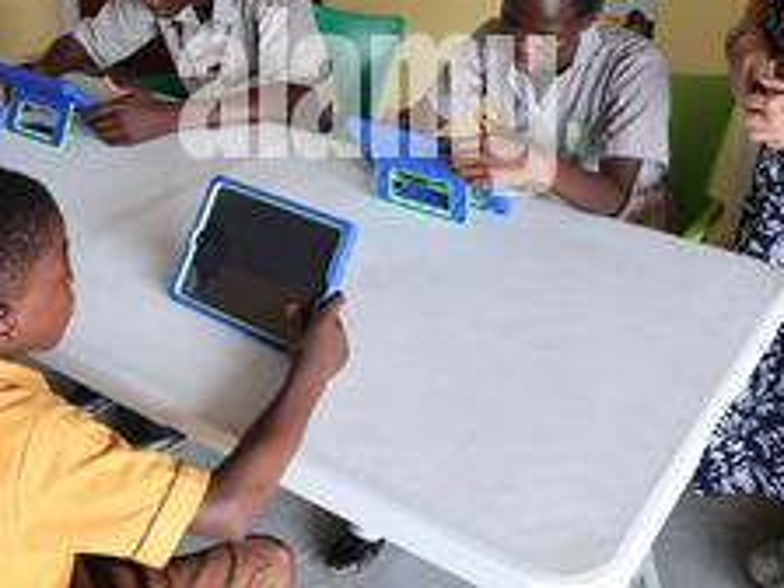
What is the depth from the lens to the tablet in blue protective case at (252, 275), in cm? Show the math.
Opposite edges: (188, 234), (339, 291)
True span parallel to the image plane ≈ 20.3 cm
Apparent span = √((339 − 188)² + (291 − 234)²) = 161 px
Focal length ≈ 1130 px
Depth = focal length × true span ÷ apparent span = 1130 × 20.3 ÷ 161 = 142.5 cm
